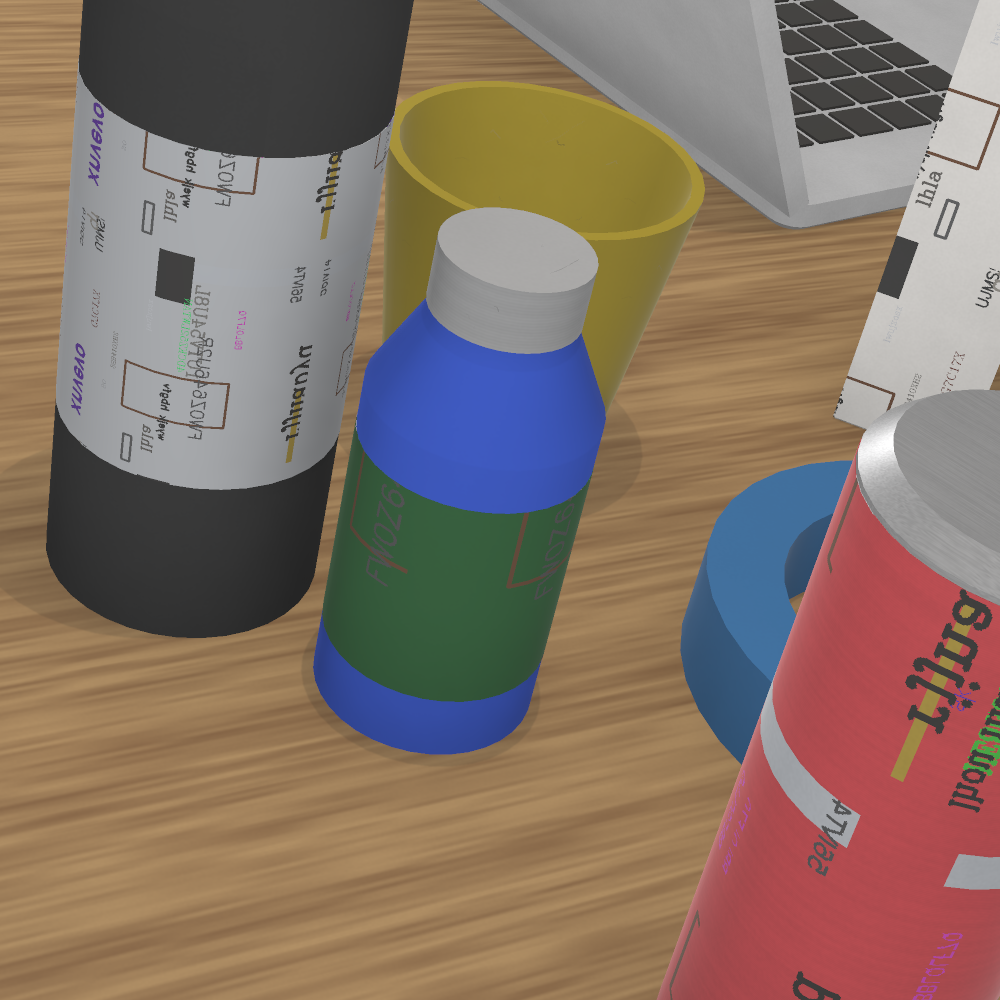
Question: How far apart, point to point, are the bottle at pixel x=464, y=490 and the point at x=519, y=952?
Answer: 9 cm

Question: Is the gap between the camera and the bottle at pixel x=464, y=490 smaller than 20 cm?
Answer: No

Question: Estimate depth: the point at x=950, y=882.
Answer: 29 cm

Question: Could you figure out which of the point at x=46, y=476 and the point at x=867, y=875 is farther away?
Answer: The point at x=46, y=476

